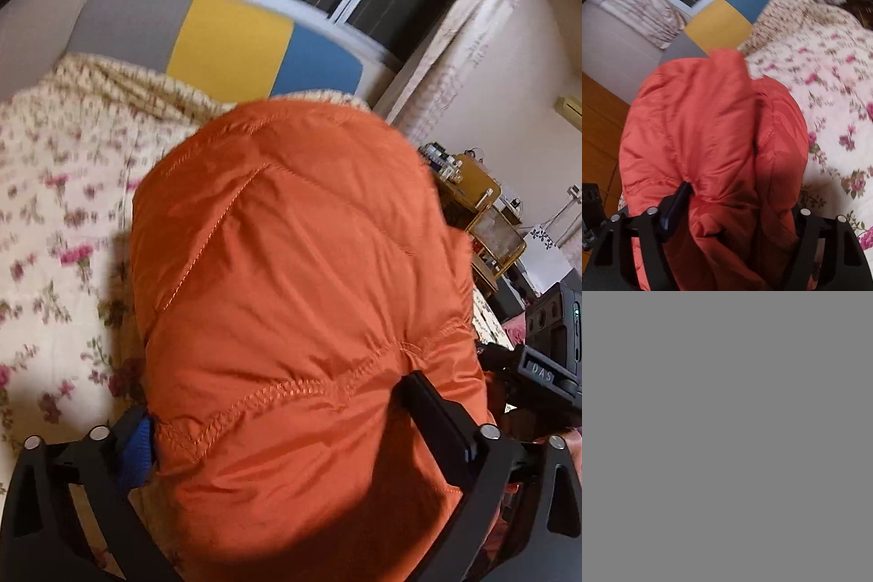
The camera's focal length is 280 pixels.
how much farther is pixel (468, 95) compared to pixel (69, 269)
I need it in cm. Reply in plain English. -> Pixel (468, 95) is farther by 107.9 centimetres.
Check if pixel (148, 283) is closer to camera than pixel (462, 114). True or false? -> true
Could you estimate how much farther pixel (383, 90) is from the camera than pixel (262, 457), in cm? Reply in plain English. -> By about 108.2 centimetres.
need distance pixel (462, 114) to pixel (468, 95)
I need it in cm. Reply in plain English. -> roughly 17.4 centimetres
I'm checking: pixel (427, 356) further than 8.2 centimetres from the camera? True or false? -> true
